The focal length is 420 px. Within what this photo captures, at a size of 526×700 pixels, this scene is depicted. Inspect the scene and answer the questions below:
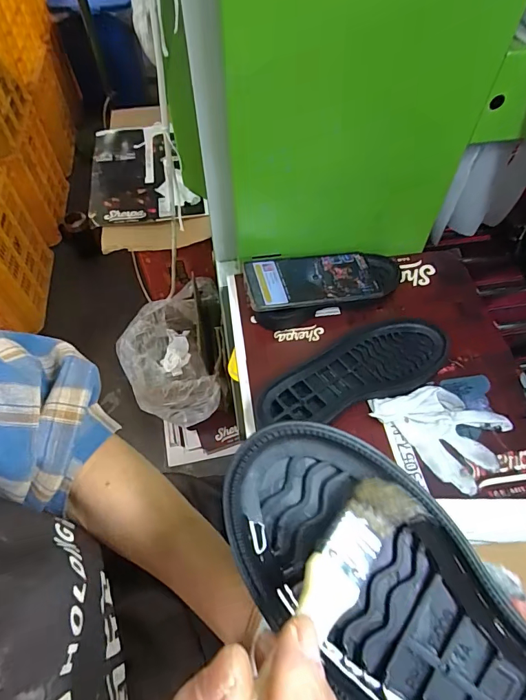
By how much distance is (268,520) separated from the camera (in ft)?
0.654

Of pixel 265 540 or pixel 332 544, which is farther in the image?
pixel 265 540

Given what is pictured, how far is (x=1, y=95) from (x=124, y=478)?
1.699 m

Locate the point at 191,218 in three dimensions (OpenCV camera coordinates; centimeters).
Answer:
(-20.7, -37.9, 121.2)

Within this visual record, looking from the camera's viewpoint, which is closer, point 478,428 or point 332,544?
point 332,544

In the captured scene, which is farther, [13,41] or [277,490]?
[13,41]

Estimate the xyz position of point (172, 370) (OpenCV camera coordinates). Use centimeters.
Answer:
(-25.4, 5.7, 118.4)

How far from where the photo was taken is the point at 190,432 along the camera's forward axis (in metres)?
1.277

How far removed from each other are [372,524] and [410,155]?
0.443m

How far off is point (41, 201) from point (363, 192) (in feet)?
4.969

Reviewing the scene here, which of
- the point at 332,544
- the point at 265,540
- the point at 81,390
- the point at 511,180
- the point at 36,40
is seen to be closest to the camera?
the point at 332,544

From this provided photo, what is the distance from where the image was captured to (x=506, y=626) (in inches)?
7.16

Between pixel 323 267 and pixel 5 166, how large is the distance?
1.396 m

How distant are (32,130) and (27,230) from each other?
1.433ft

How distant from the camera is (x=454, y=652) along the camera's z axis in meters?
0.190

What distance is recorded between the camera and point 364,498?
0.190m

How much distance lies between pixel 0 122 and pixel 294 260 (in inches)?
55.68

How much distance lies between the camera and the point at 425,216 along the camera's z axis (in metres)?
0.548

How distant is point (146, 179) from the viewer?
1326 mm

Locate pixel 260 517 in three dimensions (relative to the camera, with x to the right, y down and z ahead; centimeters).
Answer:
(-0.1, 7.8, 19.5)

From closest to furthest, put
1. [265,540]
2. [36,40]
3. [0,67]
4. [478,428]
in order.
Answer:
[265,540], [478,428], [0,67], [36,40]

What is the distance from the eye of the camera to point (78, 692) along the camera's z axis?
195 millimetres

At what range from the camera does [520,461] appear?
44.3cm
